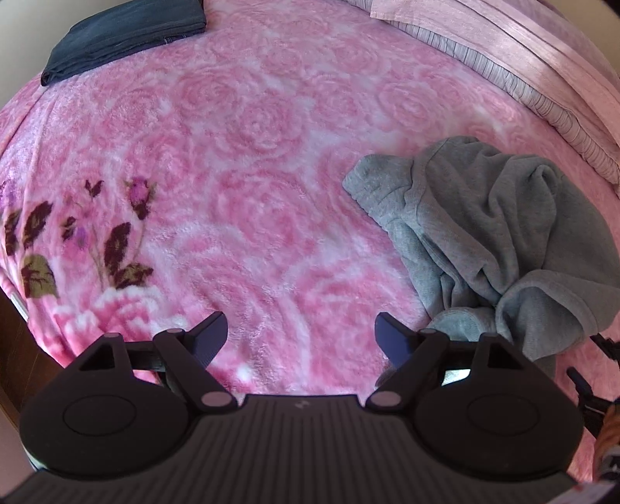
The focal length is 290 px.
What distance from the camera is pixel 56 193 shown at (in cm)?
25.0

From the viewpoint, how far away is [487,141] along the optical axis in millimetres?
389

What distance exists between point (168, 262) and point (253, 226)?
0.289 ft

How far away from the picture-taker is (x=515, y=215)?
0.231 meters

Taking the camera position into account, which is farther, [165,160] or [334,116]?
[334,116]

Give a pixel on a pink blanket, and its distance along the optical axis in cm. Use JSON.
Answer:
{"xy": [248, 163], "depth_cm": 30.4}

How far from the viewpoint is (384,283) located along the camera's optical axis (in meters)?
0.270

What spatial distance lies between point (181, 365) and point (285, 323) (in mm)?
174

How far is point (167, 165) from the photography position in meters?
0.287

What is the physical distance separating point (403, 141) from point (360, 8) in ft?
1.475

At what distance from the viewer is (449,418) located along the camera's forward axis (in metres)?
0.049

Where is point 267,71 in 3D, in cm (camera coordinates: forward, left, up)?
(37.6, 5.0, 26.2)

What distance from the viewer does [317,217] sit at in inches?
11.41

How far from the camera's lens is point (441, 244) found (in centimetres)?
22.9

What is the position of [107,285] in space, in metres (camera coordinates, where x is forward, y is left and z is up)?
(0.227, 0.181, -0.037)

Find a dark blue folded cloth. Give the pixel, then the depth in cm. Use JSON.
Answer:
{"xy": [124, 35], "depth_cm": 33.6}

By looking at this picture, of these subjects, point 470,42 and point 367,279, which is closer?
point 367,279

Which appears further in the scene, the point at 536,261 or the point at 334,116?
the point at 334,116

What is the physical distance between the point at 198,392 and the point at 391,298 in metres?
0.233
